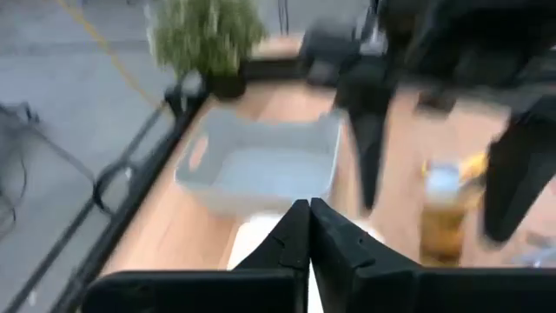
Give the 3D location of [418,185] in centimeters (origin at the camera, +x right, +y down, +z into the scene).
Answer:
(17.7, 3.3, 35.9)

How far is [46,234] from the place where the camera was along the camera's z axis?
152.0cm

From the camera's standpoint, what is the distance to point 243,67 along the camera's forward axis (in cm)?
54.4

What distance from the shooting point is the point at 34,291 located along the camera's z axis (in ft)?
4.32

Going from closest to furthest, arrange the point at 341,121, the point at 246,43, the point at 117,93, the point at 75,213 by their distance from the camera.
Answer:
the point at 341,121
the point at 246,43
the point at 75,213
the point at 117,93

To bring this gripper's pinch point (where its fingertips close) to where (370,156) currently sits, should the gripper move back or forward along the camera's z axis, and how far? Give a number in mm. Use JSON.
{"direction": "forward", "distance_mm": 44}

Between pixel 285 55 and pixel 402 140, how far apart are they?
30.5cm

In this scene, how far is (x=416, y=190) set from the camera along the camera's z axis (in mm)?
354

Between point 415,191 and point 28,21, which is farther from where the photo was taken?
point 28,21

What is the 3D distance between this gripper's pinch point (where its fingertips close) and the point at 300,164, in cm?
30.3

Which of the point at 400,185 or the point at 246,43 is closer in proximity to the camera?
the point at 400,185

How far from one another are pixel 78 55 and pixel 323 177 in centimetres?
357.0

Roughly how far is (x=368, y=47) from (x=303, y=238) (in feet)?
0.40

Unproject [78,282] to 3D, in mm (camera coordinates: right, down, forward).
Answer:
(-253, 153, 349)

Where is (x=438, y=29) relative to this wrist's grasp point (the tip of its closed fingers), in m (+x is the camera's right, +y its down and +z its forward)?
(0.070, -0.085, 0.031)

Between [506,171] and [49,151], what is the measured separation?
2.55m

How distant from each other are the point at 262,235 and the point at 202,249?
0.389 ft

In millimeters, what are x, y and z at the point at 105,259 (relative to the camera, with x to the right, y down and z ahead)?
(-235, 134, 375)

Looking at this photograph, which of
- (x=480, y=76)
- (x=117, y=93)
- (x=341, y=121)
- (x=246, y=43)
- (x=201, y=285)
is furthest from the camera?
(x=117, y=93)

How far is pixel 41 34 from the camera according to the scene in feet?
11.68

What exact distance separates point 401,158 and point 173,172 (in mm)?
350

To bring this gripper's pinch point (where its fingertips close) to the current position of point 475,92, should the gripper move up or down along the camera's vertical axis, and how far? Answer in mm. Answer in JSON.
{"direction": "up", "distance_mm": 56}

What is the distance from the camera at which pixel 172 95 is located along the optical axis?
1.832ft

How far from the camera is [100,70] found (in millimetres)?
2637

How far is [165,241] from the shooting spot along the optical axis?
1.243 feet

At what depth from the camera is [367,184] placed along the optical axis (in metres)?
0.15

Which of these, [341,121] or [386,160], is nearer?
[341,121]
